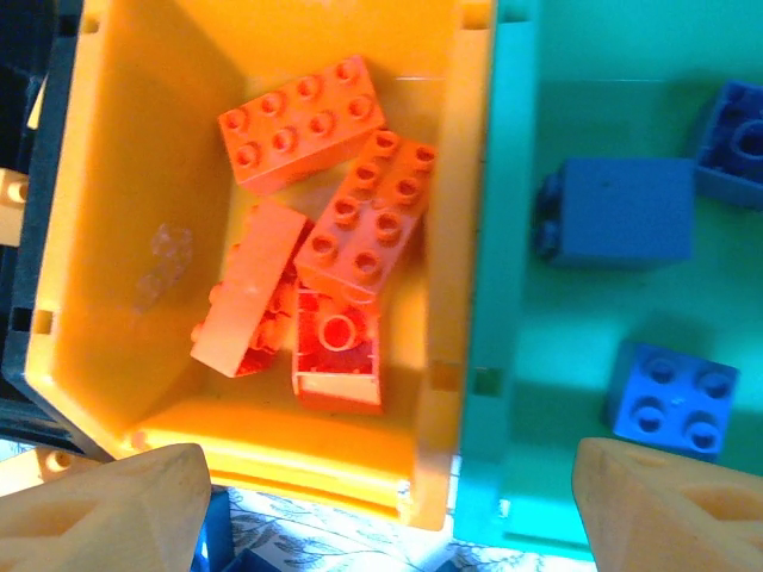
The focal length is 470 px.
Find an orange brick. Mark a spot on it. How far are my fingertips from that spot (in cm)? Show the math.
Where the fingertips would meet: at (390, 462), depth ≈ 9.3 cm
Orange brick: at (308, 125), depth ≈ 17.7 cm
Ahead = object depth − fingertip depth = 17.7 − 9.3 = 8.4 cm
Right of the fingertips ≈ -3.0 cm
Down from the fingertips ≈ -9.7 cm
Distance = √(ahead² + right² + down²) = √(8.4² + (-3.0)² + (-9.7)²) = 13.2 cm
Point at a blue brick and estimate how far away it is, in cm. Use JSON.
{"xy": [669, 402], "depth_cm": 14.9}
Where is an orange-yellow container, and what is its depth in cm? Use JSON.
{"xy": [162, 64], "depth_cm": 15.7}
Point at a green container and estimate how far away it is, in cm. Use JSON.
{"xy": [600, 78], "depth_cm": 17.6}
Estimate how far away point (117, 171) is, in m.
0.143
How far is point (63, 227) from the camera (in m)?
0.132
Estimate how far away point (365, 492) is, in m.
0.149
